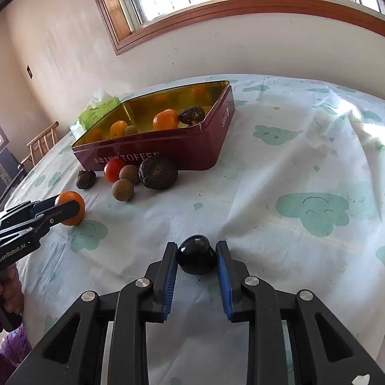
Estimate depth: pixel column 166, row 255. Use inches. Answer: 4.0in
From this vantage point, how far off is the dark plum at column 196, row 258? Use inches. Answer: 4.2in
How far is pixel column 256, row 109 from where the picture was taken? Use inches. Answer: 10.3in
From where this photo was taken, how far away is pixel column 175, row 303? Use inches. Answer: 4.1in
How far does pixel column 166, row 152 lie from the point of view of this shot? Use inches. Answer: 7.4in
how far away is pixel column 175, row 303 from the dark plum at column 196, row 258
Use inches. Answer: 1.4in
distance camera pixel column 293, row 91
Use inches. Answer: 11.9in
